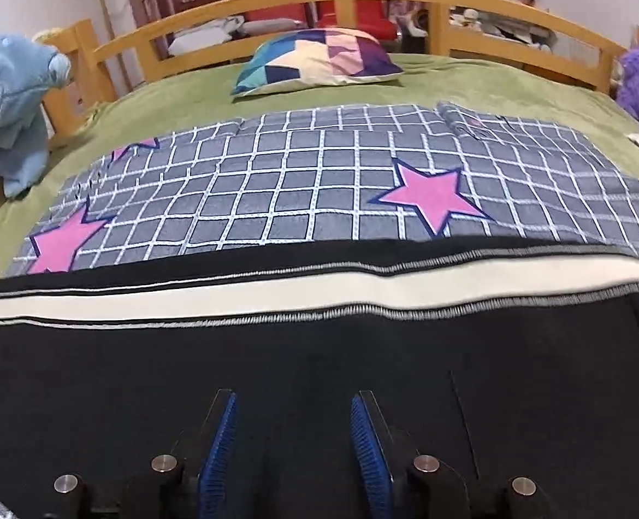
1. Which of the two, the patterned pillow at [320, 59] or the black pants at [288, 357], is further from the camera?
patterned pillow
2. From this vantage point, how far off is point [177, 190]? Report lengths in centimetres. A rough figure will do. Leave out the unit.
39
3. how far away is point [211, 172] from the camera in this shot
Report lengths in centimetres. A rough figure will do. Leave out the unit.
41
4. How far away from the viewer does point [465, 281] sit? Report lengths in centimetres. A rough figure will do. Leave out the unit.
23
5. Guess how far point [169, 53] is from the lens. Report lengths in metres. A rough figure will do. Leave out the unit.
1.58
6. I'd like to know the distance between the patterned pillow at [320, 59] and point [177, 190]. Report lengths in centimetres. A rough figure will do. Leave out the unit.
48
